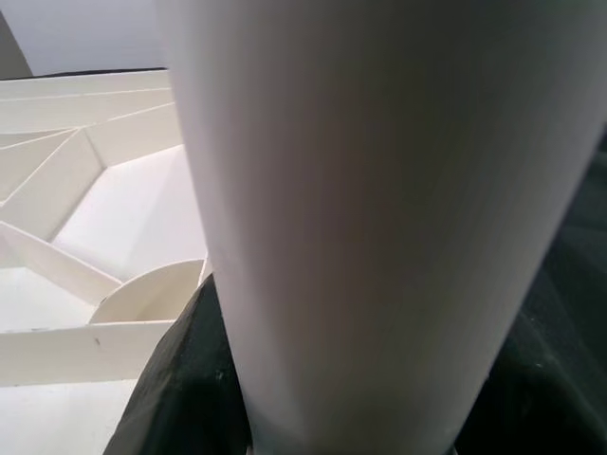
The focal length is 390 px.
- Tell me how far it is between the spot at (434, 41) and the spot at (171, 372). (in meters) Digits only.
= 0.06
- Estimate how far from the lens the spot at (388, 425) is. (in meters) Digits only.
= 0.06
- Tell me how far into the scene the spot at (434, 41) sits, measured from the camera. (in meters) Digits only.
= 0.04
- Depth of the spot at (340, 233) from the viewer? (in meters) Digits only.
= 0.05
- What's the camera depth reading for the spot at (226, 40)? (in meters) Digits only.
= 0.04
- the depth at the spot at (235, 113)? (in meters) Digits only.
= 0.05
